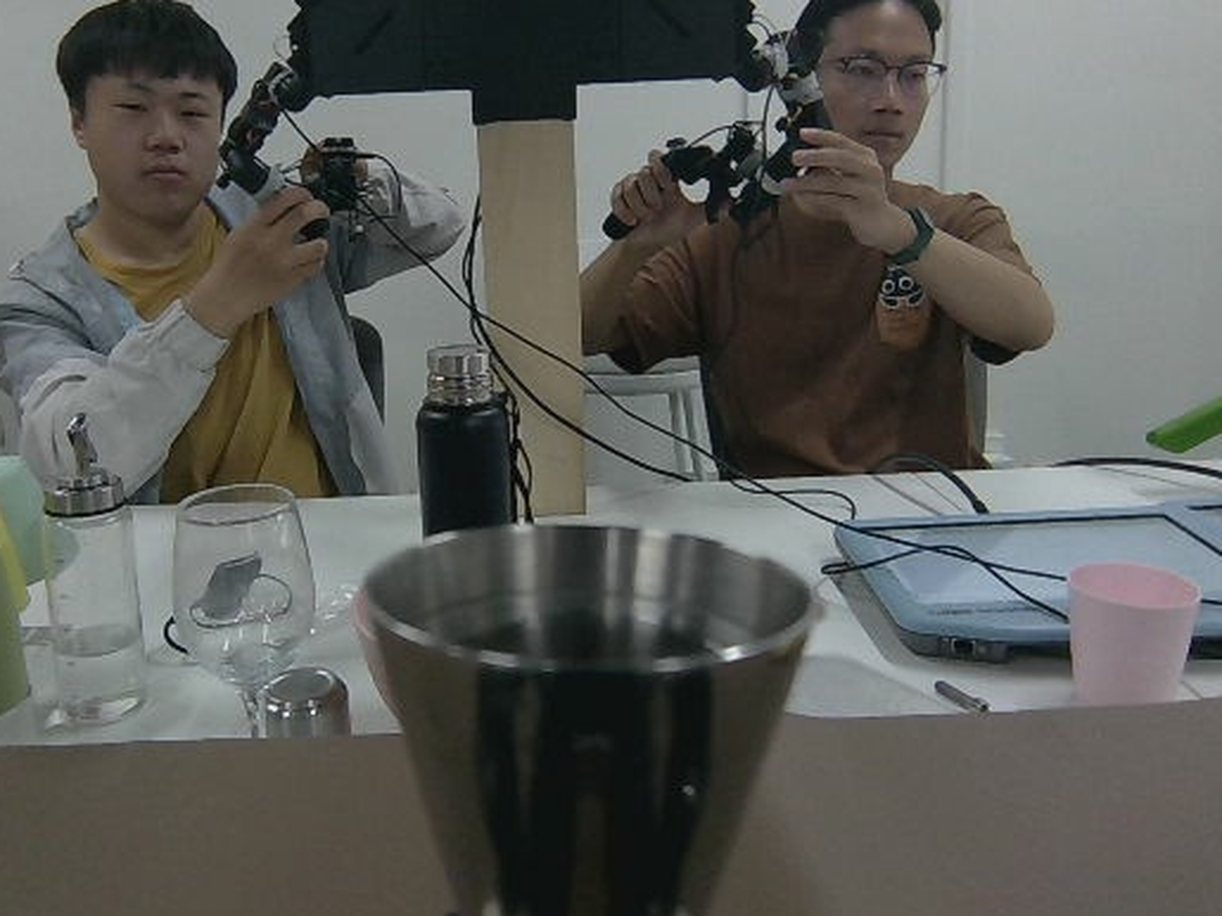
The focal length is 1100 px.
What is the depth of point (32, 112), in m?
2.303
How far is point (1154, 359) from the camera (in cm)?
248.2
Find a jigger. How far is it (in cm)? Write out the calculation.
Position in the image: (589, 722)
Edge pixels: (404, 734), (774, 734)
Span in the image = 774 - 404 = 370 px
Actual span ~ 4.7 cm
Distance = focal length * actual span / span in the image = 1100 * 4.7 / 370 = 14.0 cm
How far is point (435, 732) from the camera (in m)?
0.139
